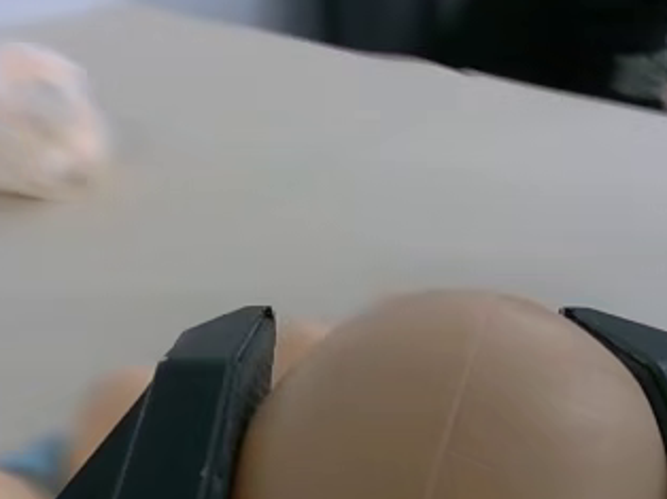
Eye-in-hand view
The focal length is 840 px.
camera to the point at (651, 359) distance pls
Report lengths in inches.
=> The camera is 3.0 inches from the point at (651, 359).
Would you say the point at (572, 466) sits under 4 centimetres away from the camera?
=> no
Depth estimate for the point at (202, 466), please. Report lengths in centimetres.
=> I'd say 6.5 centimetres.
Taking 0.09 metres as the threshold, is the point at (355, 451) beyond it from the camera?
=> no
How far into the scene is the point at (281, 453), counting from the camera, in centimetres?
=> Its depth is about 7.0 centimetres.
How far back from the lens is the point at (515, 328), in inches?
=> Depth: 2.9 inches.
